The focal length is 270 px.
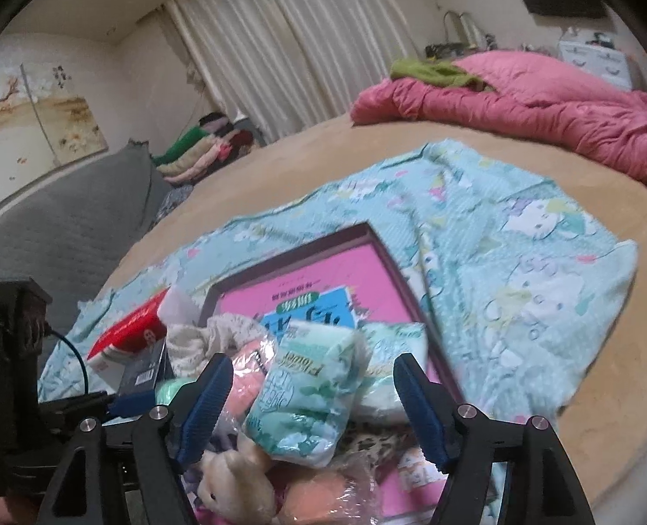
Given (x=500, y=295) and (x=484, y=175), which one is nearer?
(x=500, y=295)

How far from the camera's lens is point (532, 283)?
185 millimetres

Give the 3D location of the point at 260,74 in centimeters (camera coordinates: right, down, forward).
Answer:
(-60.6, -188.9, 217.0)

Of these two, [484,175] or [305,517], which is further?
[484,175]

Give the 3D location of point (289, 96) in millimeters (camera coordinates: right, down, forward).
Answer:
(-328, -1686, 2353)

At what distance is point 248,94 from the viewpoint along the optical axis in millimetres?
2261

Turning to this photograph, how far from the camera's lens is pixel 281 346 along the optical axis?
141mm

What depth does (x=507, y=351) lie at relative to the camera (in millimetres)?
154

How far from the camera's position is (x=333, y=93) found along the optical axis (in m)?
2.40

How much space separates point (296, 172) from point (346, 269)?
1.805ft

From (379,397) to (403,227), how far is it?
0.24 meters

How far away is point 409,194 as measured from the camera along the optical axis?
1.260ft

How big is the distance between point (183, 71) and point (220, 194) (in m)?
2.28

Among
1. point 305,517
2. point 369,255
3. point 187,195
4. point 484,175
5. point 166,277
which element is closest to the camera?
point 305,517

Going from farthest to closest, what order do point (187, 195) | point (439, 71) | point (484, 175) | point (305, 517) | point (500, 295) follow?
point (187, 195), point (439, 71), point (484, 175), point (500, 295), point (305, 517)

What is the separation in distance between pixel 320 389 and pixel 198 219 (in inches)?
32.40

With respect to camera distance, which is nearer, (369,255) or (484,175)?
(369,255)

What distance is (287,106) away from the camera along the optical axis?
2.41 metres

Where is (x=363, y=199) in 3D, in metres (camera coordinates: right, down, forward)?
(0.067, -0.106, 0.445)

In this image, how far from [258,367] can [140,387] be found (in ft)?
0.40

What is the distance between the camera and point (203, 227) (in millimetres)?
705

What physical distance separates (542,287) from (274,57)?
9.530ft

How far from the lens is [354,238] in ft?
1.08
